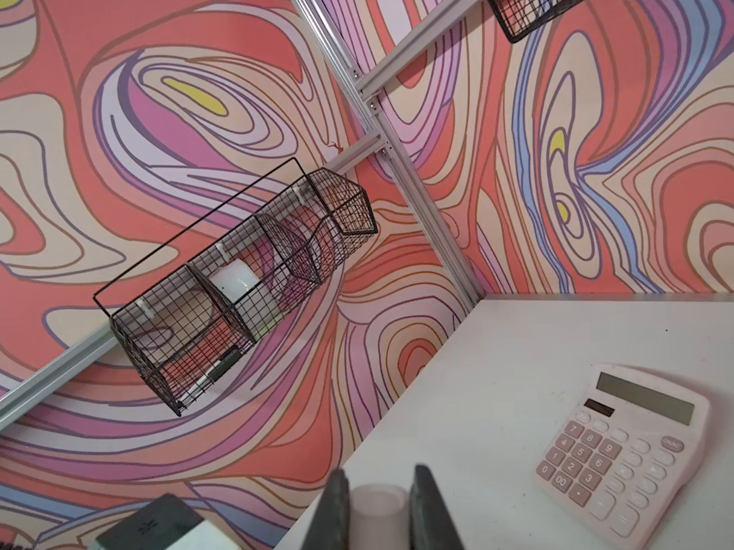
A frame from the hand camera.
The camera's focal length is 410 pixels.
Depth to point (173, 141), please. About 62.7 centimetres
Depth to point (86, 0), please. About 58.0 centimetres
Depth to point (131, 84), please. About 60.3 centimetres
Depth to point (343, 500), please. About 7.9 centimetres
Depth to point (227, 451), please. About 65.0 centimetres
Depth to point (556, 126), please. About 55.4 centimetres
